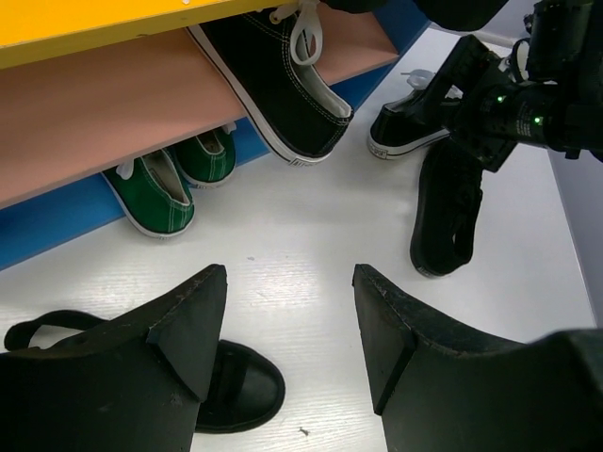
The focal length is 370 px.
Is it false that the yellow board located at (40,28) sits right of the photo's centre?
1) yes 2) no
1) yes
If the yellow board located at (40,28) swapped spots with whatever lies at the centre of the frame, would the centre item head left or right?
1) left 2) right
1) left
